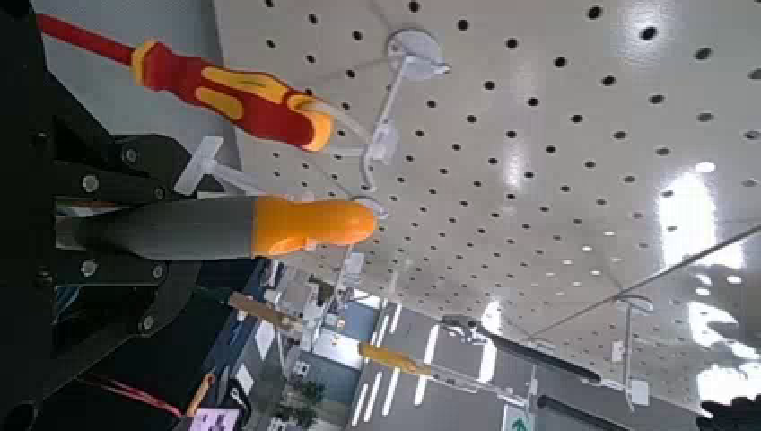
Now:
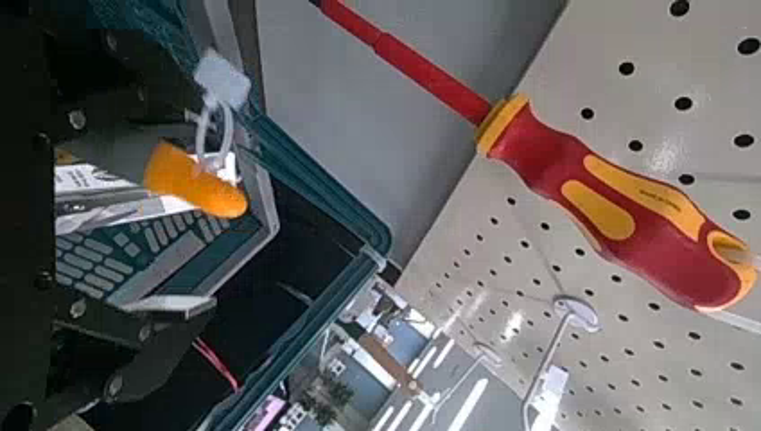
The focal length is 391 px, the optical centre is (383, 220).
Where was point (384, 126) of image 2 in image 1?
[170, 104]
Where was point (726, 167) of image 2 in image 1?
[363, 57]
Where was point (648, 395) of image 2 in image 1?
[447, 254]
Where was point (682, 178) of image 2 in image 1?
[349, 74]
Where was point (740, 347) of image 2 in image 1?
[457, 188]
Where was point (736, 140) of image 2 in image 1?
[354, 36]
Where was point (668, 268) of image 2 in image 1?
[274, 127]
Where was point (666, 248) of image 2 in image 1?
[265, 114]
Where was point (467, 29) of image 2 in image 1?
out of view
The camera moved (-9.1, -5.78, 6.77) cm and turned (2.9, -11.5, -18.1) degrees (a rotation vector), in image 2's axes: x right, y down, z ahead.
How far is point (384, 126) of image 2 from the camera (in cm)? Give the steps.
Match in image 1: (170, 104)
Lens distortion: small
Without the rotation = (170, 104) rotated by (-2.9, 11.5, 18.1) degrees = (302, 89)
Shift in x = 302 - 384 = -82 px
Pixels from centre = 302 - 383 = -81 px
Depth = (focal length * move right - pixels from centre * move ahead) / shift = (391 * (-9.1) - (-81) * 6.77) / (-82) = (-3558.1 - (-548.37)) / (-82) = -3009.73 / (-82) = 36.7 cm
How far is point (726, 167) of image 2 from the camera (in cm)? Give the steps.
Match in image 1: (363, 57)
Lens distortion: small
Without the rotation = (363, 57) rotated by (-2.9, 11.5, 18.1) degrees = (489, 90)
Shift in x = 489 - 726 = -237 px
Pixels from centre = 489 - 383 = 106 px
Depth = (focal length * move right - pixels from centre * move ahead) / shift = (391 * (-9.1) - 106 * 6.77) / (-237) = (-3558.1 - 717.62) / (-237) = -4275.72 / (-237) = 18.0 cm
